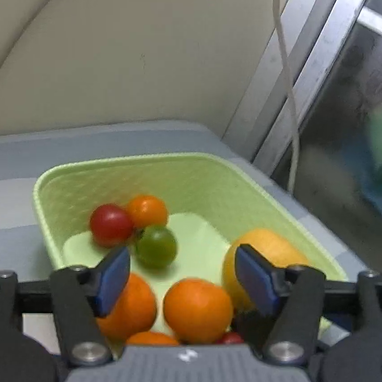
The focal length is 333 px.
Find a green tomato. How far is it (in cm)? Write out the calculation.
Pixel: (156, 247)
Edge pixels: (139, 235), (173, 261)
Apparent span = √((173 − 139)² + (261 − 235)²) = 43 px
Physical span ≈ 2.9 cm
Depth = focal length × physical span / apparent span = 333 × 2.9 / 43 = 22.5 cm
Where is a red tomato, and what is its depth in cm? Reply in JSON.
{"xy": [110, 225], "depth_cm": 21.5}
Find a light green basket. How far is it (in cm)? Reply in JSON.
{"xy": [134, 163], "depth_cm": 24.1}
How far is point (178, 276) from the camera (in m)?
0.23
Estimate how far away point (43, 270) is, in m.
0.20
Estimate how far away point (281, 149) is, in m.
0.52
